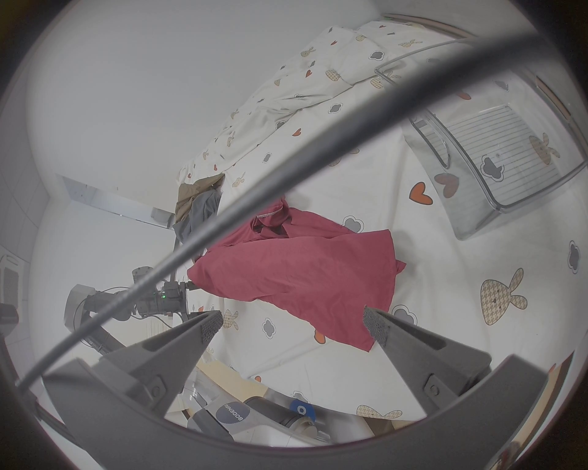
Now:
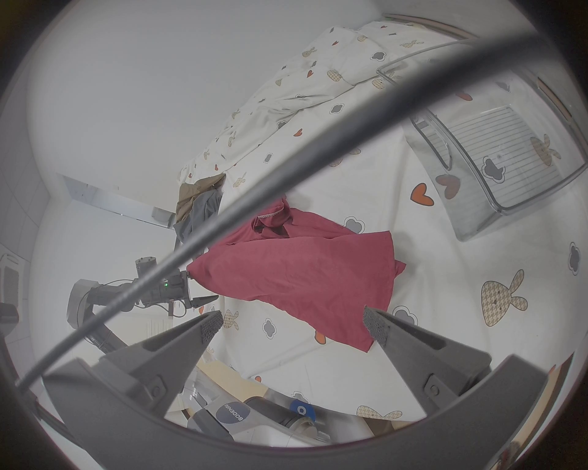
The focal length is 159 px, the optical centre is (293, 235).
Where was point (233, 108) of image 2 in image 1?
[232, 108]
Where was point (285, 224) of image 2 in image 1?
[284, 224]
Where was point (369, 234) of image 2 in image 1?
[368, 233]
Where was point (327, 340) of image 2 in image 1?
[327, 339]
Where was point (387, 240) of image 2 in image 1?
[387, 239]
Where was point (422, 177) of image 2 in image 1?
[421, 176]
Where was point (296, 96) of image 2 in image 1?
[295, 95]
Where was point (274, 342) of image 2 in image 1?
[274, 341]
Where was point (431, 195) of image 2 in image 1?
[430, 194]
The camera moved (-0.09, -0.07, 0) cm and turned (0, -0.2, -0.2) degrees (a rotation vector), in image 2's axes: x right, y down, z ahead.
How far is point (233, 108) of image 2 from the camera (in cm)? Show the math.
Match in image 1: (232, 108)
Lens distortion: too large to triangulate
Depth: about 87.5 cm
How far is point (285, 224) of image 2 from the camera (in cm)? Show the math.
Match in image 1: (284, 224)
Lens distortion: small
With the camera's turn undone = (284, 224) rotated by (0, 0.2, 0.2) degrees = (285, 224)
Parallax in x = 285 - 285 = 0 px, too small to triangulate
Depth: about 34.3 cm
